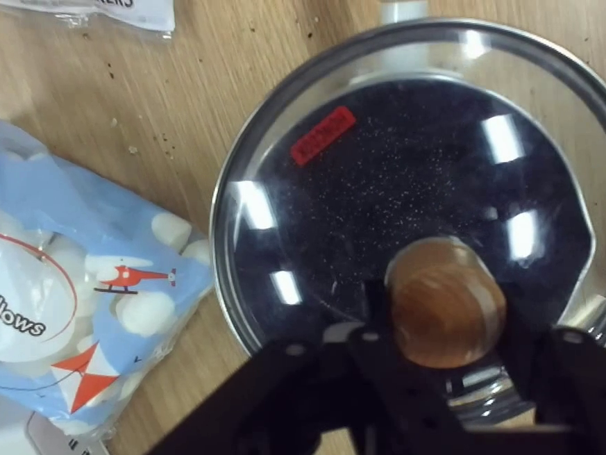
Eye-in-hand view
**Pick the farther one: the round wooden knob or the lid.
[A] the lid [B] the round wooden knob**
[A] the lid

**will need to grip the round wooden knob, how wide is it
[A] 12 mm [B] 32 mm [C] 19 mm**
[B] 32 mm

**Looking at this photo, what's the depth of the marshmallow bag at column 61, row 276?
[A] 259 mm [B] 133 mm**
[A] 259 mm

